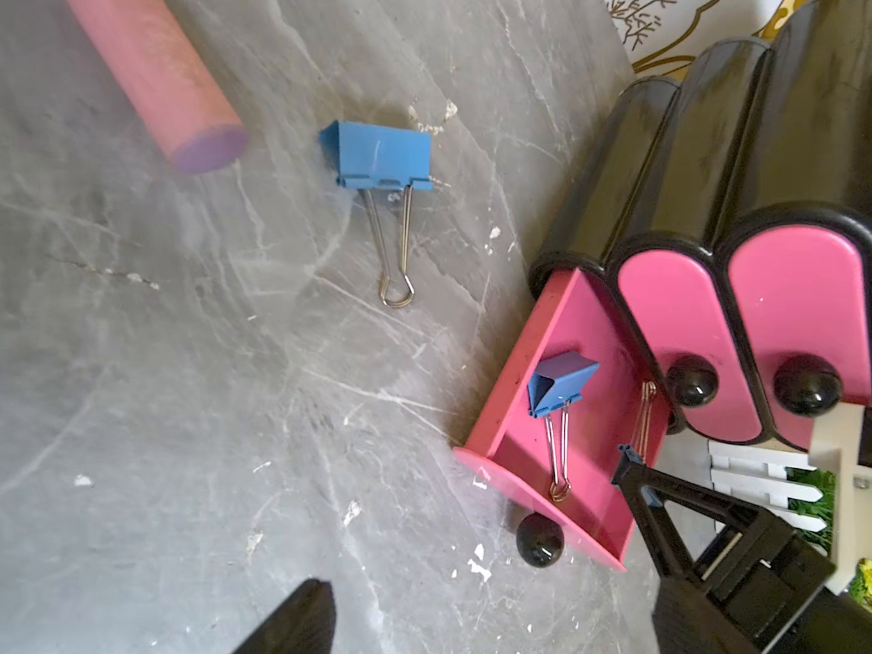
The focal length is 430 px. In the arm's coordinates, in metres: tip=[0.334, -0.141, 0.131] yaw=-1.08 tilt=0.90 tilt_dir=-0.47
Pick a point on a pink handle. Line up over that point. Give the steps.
Pink handle: pixel (134, 31)
Going straight down, the gripper lands at: (277, 489)
Error right in the image ≈ -0.050 m
Error up in the image ≈ 0.141 m
Image right, in the arm's axes = (cos(yaw), sin(yaw)) = (cos(-1.08), sin(-1.08)) = (0.471, -0.882)
Image up, in the arm's axes = (-sin(yaw), cos(yaw)) = (0.882, 0.471)
Move = error right × image right + error up × image up = -0.050 × (0.471, -0.882) + 0.141 × (0.882, 0.471) = (0.101, 0.111) m
Target = tip + move = (0.334, -0.141) + (0.101, 0.111) = (0.435, -0.030) m
Length of the move = √(0.101² + 0.111²) = 0.150 m
Lined up before the move (within 0.02 m)? 0.150 ≥ 0.02, so no
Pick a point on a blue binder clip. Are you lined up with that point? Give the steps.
Blue binder clip: pixel (380, 156)
Going straight down, the gripper lands at: (277, 489)
Error right in the image ≈ 0.040 m
Error up in the image ≈ 0.139 m
Image right, in the arm's axes = (cos(yaw), sin(yaw)) = (cos(-1.08), sin(-1.08)) = (0.471, -0.882)
Image up, in the arm's axes = (-sin(yaw), cos(yaw)) = (0.882, 0.471)
Move = error right × image right + error up × image up = 0.040 × (0.471, -0.882) + 0.139 × (0.882, 0.471) = (0.141, 0.030) m
Target = tip + move = (0.334, -0.141) + (0.141, 0.030) = (0.475, -0.111) m
Length of the move = √(0.141² + 0.030²) = 0.144 m
Lined up (within 0.02 m)? 0.144 ≥ 0.02, so no
